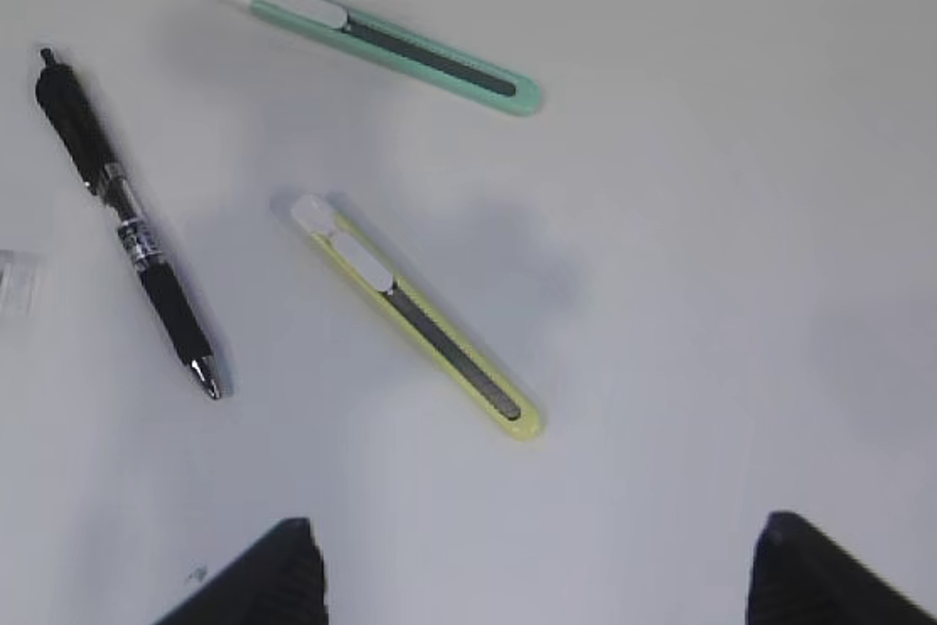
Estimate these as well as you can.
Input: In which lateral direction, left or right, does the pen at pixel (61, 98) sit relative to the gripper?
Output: left
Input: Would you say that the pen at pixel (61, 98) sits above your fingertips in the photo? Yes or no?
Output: yes
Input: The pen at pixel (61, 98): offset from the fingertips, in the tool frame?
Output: left: 171 millimeters, up: 35 millimeters, forward: 228 millimeters
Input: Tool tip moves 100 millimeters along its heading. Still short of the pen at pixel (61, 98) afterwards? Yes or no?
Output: yes
